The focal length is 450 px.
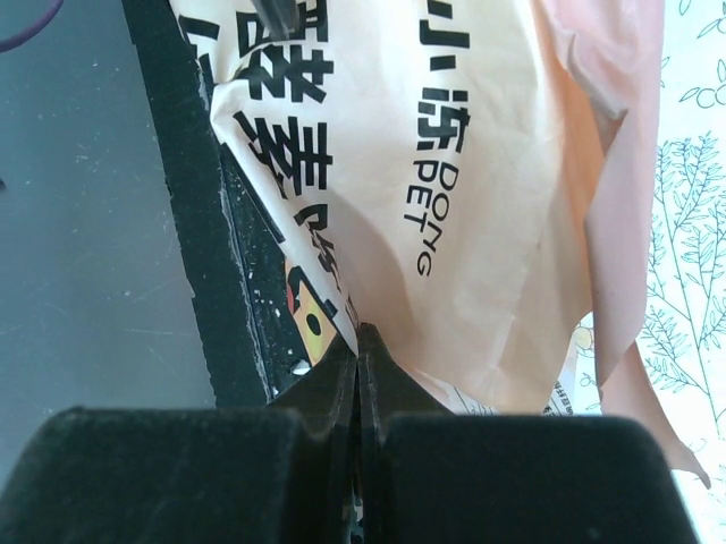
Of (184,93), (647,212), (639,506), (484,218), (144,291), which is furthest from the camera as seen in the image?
(144,291)

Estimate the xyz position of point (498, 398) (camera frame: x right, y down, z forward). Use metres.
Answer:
(0.041, 0.037, 0.135)

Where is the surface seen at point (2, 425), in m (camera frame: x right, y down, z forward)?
(-0.399, 0.165, 0.488)

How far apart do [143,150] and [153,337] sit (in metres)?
0.156

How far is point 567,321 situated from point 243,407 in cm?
29.5

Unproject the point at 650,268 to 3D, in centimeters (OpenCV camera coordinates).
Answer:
(15.1, -0.5, 23.1)

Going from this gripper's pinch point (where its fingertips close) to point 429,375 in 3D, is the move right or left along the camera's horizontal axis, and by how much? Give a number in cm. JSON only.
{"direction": "right", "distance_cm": 2.2}

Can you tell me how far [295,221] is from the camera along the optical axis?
107mm

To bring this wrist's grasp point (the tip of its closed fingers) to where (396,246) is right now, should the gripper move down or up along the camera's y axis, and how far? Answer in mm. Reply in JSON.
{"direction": "up", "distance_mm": 28}

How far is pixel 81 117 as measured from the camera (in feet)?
1.250

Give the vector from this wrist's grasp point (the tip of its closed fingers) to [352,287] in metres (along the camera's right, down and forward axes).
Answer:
(-0.002, -0.016, -0.019)

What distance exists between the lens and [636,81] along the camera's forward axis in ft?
0.255

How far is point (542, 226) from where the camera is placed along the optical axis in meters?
0.102

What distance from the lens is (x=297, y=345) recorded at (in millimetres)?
325

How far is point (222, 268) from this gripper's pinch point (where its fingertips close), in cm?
22.1

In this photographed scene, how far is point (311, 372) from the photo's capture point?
0.101 m

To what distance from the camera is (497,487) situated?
3.1 centimetres

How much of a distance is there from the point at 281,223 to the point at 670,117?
0.716 feet

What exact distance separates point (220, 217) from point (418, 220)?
0.818ft

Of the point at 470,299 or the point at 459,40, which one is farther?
the point at 470,299

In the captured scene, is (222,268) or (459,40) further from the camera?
(222,268)

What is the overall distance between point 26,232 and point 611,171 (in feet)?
1.680

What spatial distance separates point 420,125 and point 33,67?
1.487 ft

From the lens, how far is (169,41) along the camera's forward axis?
13.13 inches

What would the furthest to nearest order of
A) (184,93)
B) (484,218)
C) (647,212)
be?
(184,93), (484,218), (647,212)

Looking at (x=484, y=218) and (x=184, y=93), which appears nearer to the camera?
(x=484, y=218)

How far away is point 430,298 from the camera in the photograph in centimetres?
12.9
